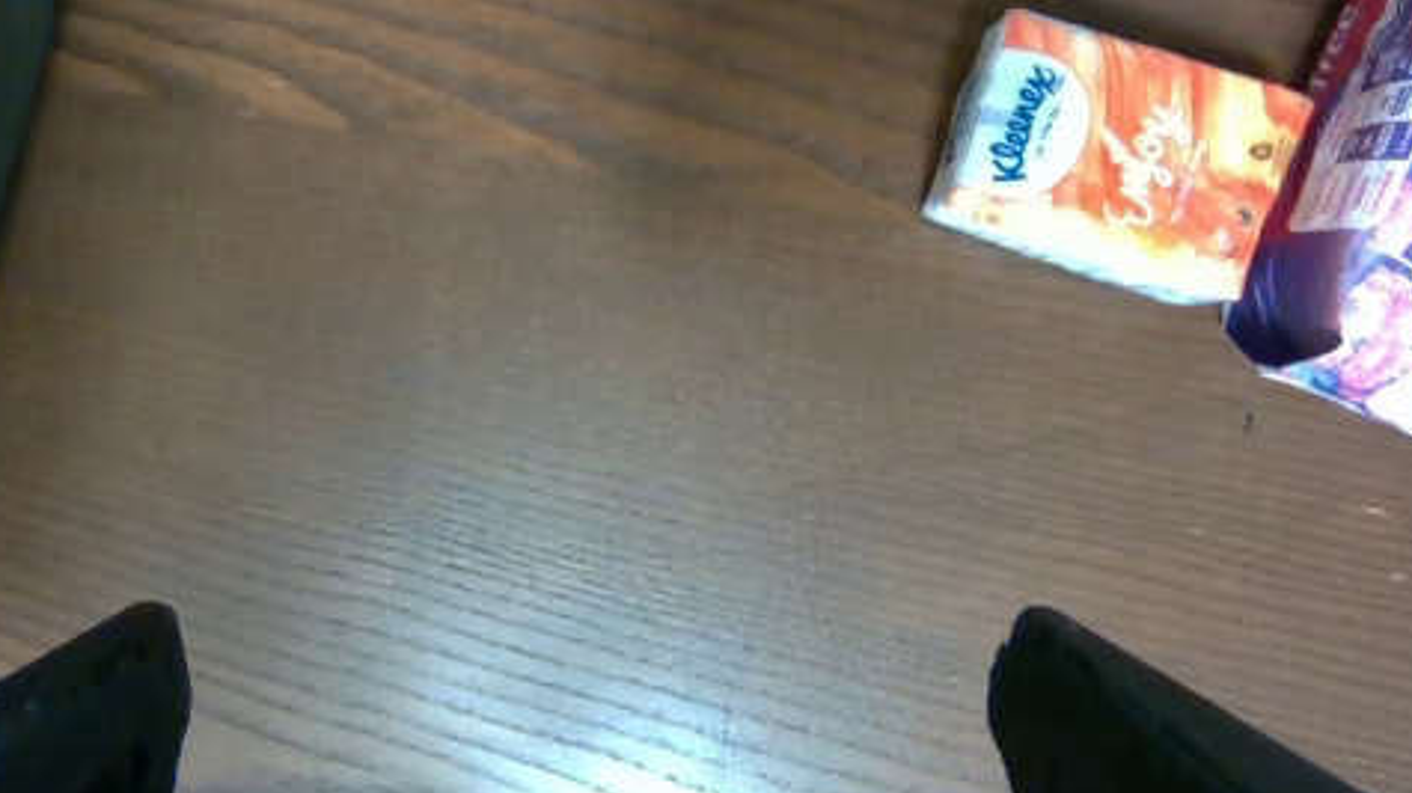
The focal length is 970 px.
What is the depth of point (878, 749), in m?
0.264
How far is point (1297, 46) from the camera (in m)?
0.253
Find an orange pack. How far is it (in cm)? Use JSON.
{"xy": [1116, 158], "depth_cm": 22.9}
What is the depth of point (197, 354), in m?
0.286
